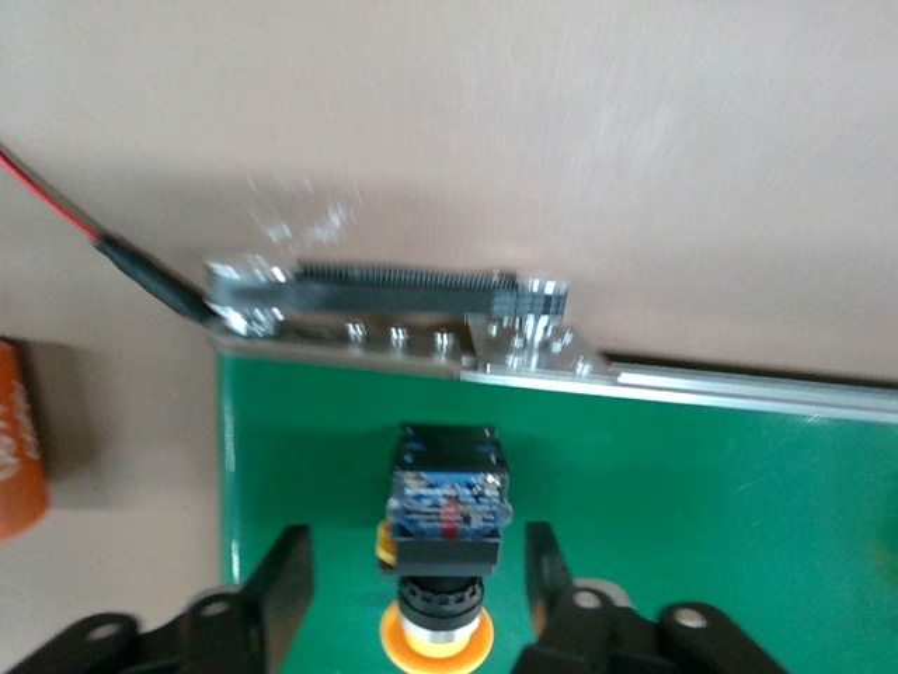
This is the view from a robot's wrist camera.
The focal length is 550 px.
(1) Tell me whether the jaws would still fall short of the orange cylinder located at (23,483) once pushed 30 mm along their axis.
Solution: yes
(2) For alignment with the orange cylinder located at (23,483), is a rightward move of the end effector required?
Solution: no
